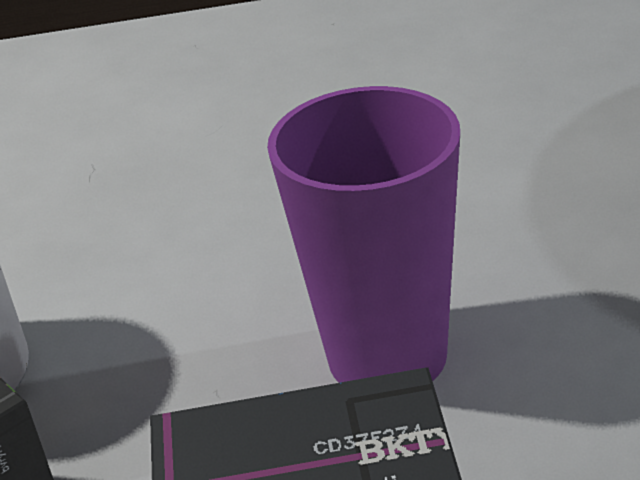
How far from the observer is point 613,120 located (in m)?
0.620

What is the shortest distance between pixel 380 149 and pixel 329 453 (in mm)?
213

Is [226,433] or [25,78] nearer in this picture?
[226,433]

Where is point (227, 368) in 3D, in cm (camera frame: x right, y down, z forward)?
(-3.7, 5.2, 50.6)

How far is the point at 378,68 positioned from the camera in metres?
0.689

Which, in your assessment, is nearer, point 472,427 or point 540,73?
point 472,427

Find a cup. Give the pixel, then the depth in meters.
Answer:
(373, 230), 0.423 meters

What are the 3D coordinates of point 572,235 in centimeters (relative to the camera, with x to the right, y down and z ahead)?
(11.1, -0.2, 55.0)

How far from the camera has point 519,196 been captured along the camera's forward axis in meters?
0.578

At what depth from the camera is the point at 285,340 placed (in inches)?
20.30

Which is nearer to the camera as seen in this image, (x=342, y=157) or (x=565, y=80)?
(x=342, y=157)

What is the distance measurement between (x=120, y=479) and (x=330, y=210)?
133mm

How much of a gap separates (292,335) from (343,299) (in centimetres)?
7.3

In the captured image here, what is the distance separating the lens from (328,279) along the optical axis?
0.446m

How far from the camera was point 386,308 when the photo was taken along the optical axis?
1.473ft

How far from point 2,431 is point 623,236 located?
11.22 inches

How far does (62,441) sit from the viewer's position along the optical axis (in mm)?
483

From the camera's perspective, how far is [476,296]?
1.720 feet
